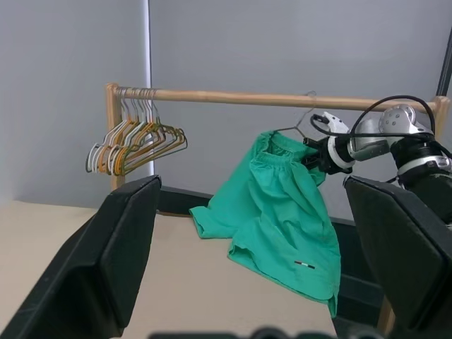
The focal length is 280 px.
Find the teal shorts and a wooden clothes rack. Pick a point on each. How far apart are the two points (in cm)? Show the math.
Teal shorts: pixel (282, 205), depth ≈ 59.1 cm
Wooden clothes rack: pixel (246, 97), depth ≈ 59.3 cm
Gap across the image ≈ 24.3 cm
Depth gap = 59.3 - 59.1 = 0.2 cm
Straight-line distance = √(gap across the image² + depth gap²) = √(24.3² + 0.2²) = 24.3 cm
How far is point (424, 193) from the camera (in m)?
0.34
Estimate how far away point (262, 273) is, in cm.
50.2
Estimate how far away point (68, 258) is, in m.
0.06
